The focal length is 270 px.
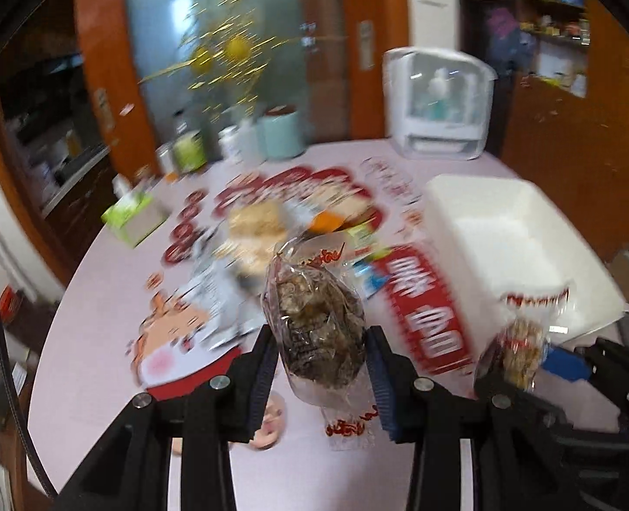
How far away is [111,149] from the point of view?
2.142 feet

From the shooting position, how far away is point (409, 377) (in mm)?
82

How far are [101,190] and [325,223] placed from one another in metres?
1.687

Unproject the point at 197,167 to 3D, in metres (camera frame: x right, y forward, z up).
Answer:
(-0.325, 0.666, 0.245)

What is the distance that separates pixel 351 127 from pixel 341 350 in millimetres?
794

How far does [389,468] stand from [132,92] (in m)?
0.976

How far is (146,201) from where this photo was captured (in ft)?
1.558

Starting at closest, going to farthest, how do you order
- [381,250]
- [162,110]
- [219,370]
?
[219,370], [381,250], [162,110]

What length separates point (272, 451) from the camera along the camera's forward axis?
0.213 metres

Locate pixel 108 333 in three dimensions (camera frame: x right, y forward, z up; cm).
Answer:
(-33.0, 32.1, -12.1)

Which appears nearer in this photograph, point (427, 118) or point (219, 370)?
point (219, 370)

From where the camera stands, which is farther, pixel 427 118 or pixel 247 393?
pixel 427 118

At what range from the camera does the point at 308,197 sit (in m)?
0.511

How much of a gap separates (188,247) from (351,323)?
1.392ft

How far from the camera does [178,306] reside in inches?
13.98

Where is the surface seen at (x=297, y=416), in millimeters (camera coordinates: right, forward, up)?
(-18, 240, -166)

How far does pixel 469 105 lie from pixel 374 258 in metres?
0.519

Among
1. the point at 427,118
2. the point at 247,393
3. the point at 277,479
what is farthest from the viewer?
the point at 427,118

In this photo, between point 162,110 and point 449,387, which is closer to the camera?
point 449,387

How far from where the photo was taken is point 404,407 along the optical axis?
0.225 ft

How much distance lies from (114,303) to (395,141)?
768 millimetres

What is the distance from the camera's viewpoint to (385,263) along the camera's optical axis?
0.385m

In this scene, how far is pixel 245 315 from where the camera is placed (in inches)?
11.87
